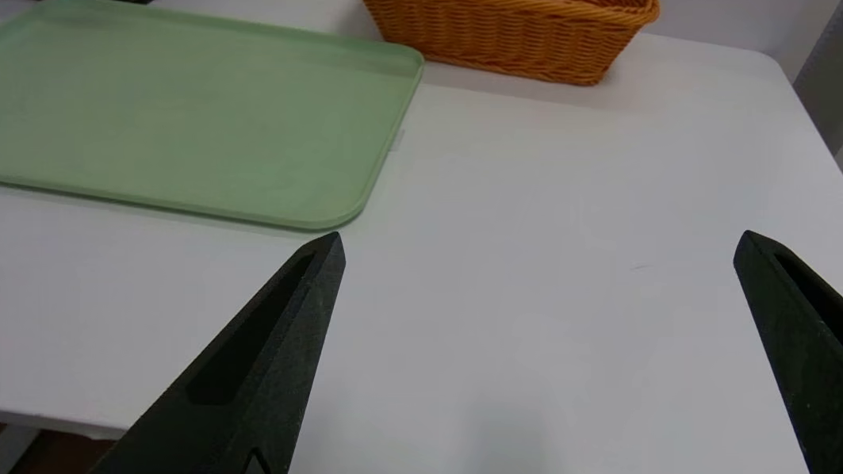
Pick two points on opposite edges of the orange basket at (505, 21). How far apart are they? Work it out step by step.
Actual size: about 24.4 cm
Edge pixels: (381, 34), (635, 34)
Size in pixels = 635 - 381 = 254 px
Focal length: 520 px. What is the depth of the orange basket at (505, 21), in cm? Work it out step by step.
Depth = focal length * actual size / size in pixels = 520 * 24.4 / 254 = 50.0 cm
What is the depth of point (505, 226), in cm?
37.0
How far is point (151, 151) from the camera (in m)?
0.383
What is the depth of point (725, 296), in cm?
34.6
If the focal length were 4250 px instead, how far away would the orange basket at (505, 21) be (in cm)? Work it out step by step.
Depth = focal length * actual size / size in pixels = 4250 * 24.4 / 254 = 408.3 cm
